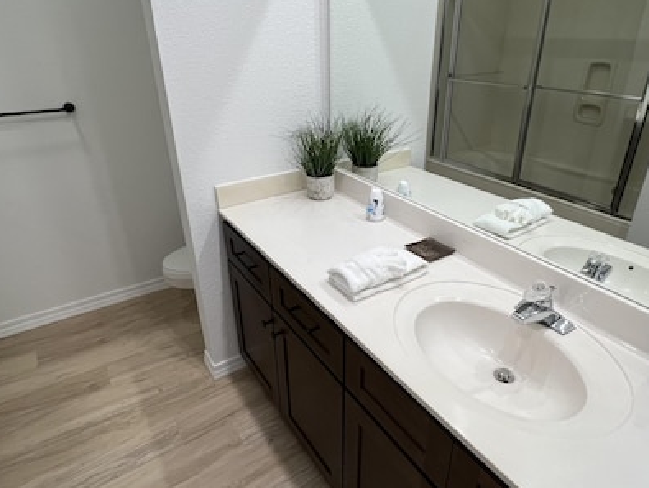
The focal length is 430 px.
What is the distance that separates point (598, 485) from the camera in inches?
25.4

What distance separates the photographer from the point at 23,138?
80.5 inches

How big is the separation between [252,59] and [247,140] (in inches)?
11.6

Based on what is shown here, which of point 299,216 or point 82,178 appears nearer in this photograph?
point 299,216

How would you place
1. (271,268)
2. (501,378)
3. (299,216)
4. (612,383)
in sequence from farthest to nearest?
(299,216) → (271,268) → (501,378) → (612,383)

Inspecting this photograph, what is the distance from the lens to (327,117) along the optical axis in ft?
5.97

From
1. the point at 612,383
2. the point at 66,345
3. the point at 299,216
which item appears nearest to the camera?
the point at 612,383

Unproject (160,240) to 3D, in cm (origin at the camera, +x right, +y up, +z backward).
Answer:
(-96, 3, -257)

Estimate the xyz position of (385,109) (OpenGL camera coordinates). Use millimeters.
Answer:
(242, 532, -1642)

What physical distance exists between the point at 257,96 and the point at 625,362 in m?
1.41

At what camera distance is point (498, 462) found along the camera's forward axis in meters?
0.68

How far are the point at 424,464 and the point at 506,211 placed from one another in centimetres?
71

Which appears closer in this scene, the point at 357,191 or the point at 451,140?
the point at 451,140

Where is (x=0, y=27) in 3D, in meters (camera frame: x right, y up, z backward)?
(-1.36, 0.92, -1.84)

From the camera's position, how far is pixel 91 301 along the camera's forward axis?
2481 mm

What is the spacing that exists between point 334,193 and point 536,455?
130 cm

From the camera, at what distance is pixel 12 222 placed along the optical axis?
215cm

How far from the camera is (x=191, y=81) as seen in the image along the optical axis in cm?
146

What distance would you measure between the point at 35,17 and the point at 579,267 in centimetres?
232

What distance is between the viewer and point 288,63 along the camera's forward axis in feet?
5.34

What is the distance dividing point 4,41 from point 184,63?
1033 millimetres

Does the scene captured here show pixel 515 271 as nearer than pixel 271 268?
Yes

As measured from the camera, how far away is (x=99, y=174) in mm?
2263
